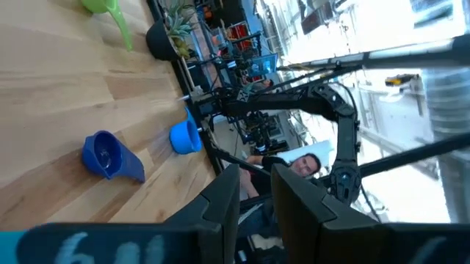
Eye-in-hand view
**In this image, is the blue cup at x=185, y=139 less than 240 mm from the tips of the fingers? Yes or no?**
no

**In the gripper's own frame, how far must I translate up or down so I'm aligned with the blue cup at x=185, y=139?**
down 132 mm

